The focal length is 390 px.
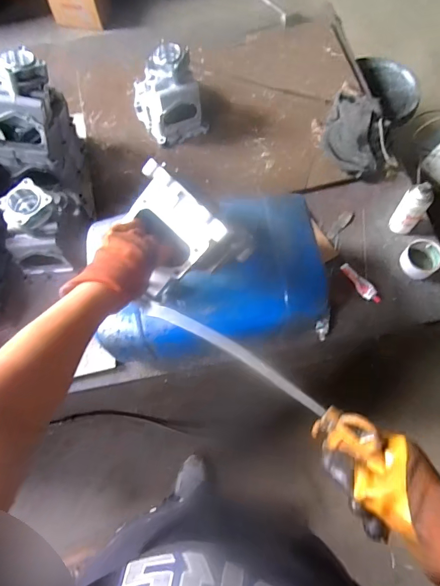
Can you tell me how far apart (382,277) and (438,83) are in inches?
54.04

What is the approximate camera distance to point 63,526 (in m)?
1.15

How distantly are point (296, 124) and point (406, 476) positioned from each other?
1.04m

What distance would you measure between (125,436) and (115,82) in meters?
1.12

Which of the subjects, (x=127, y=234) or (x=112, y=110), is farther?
(x=112, y=110)

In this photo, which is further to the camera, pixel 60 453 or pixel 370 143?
pixel 60 453

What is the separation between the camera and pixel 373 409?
4.161 ft

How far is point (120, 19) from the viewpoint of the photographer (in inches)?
83.51

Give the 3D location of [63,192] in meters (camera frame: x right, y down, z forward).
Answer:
(-0.385, -0.248, 0.965)

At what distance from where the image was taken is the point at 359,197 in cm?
104.6

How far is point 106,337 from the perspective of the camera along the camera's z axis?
72.2cm

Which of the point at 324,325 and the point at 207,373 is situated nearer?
the point at 324,325

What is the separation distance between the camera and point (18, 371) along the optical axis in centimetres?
31.2

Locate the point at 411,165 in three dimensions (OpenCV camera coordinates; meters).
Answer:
(0.569, -0.379, 1.166)

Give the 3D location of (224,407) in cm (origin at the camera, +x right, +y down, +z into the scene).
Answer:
(1.4, 37.6, 128.8)

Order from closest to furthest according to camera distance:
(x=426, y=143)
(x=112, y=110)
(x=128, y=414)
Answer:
(x=112, y=110), (x=128, y=414), (x=426, y=143)

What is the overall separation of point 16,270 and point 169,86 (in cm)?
60.1

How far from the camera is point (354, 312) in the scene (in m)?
0.97

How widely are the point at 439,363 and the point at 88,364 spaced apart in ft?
3.69

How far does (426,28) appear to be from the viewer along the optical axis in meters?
1.90

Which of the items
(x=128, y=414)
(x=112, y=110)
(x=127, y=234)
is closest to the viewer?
(x=127, y=234)

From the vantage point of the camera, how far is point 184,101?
1.05 meters

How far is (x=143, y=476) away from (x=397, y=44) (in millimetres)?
2258
